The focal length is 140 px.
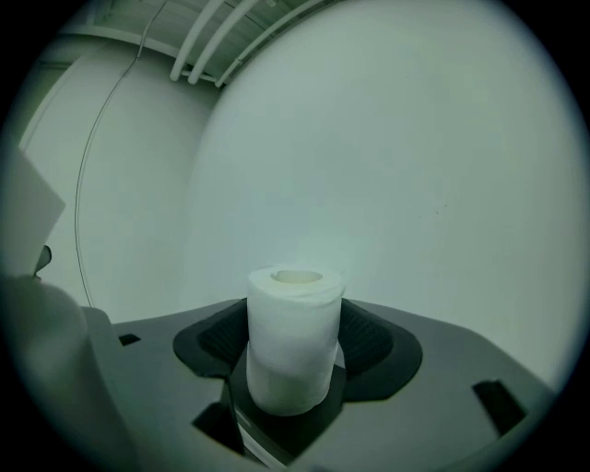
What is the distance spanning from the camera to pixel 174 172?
766mm

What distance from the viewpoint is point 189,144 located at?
2.666 feet

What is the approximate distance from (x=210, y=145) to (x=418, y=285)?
897mm

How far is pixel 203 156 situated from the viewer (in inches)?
25.00

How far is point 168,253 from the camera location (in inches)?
29.90

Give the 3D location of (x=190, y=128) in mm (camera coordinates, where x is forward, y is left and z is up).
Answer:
(791, 835, 848)

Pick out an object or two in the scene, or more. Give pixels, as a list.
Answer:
- roll (293, 341)
- holder (277, 435)

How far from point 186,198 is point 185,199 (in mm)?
29

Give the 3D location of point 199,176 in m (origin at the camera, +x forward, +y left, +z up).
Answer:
(0.607, 0.492, 0.300)

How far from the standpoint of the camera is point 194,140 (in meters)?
0.83

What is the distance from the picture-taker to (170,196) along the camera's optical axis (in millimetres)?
761

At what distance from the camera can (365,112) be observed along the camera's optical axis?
17.7 cm

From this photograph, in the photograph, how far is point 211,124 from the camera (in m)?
0.68
